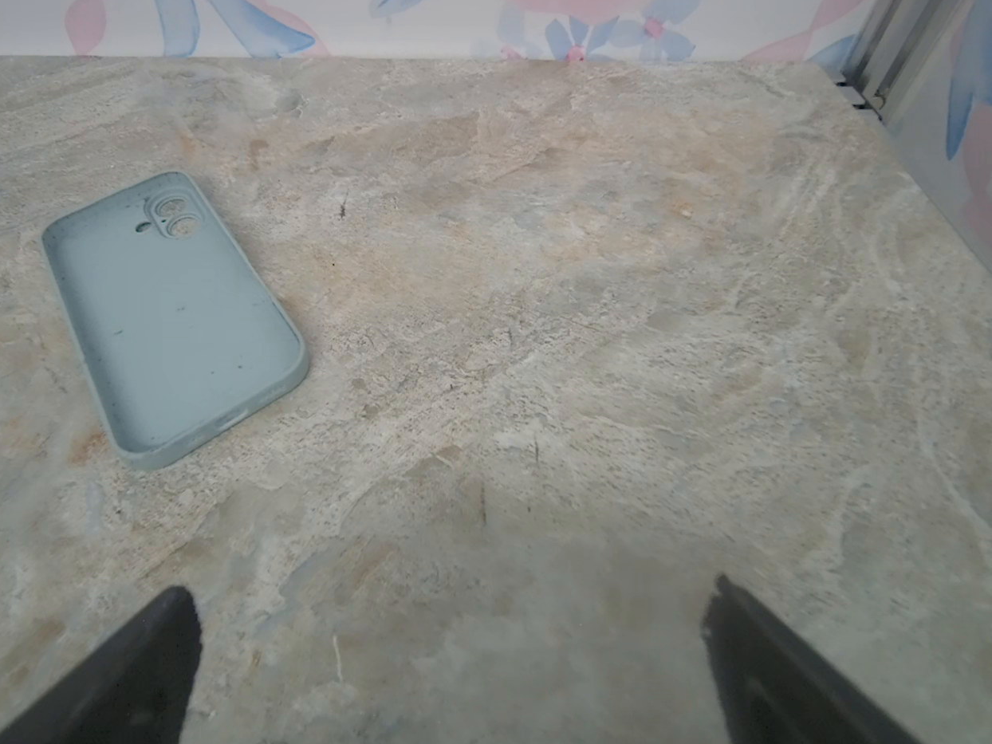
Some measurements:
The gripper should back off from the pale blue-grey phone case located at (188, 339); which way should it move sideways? right
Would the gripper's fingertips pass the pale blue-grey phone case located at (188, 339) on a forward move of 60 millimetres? no
